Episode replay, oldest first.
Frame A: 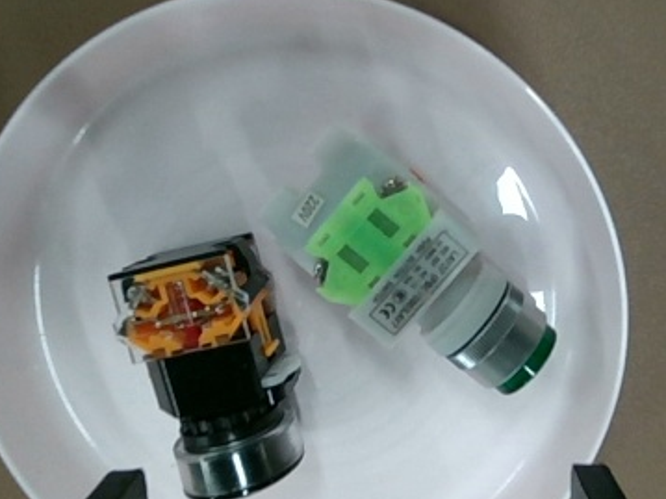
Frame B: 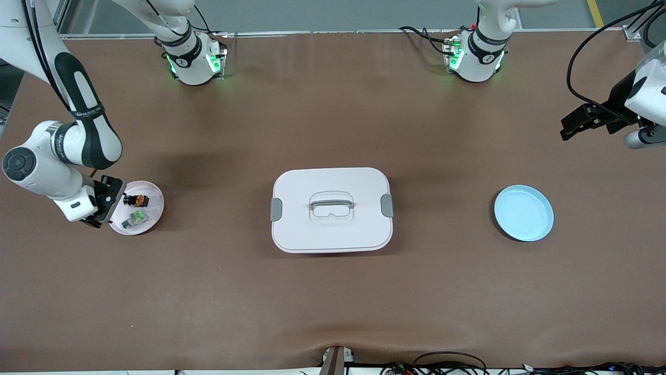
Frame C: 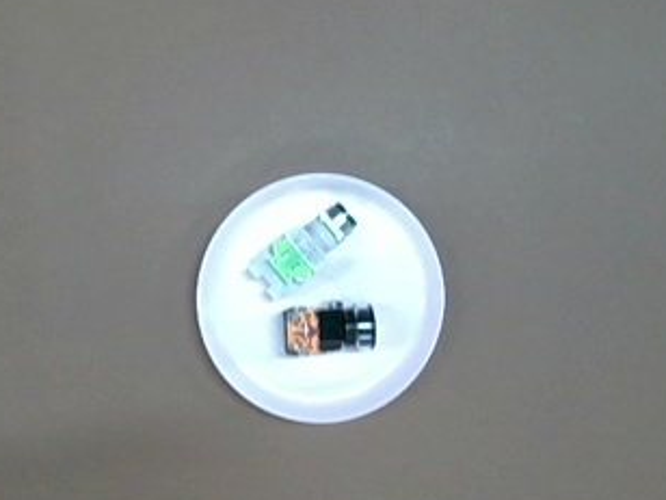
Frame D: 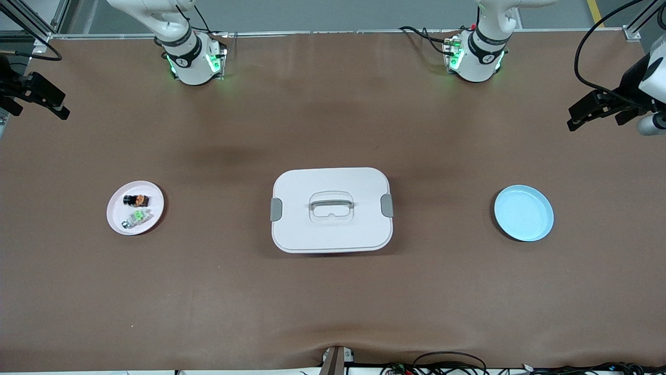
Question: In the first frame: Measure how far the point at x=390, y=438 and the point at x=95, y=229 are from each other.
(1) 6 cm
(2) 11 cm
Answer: 2

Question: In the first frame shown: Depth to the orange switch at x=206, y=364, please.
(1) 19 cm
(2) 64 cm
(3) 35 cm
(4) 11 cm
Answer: 1

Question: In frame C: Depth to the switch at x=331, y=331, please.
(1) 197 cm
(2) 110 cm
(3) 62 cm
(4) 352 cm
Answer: 3

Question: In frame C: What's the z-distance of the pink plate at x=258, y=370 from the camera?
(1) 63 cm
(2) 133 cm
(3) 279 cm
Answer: 1

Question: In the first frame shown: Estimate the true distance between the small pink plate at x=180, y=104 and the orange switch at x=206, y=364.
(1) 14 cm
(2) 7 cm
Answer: 2

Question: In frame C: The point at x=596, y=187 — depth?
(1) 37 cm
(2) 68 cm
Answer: 2

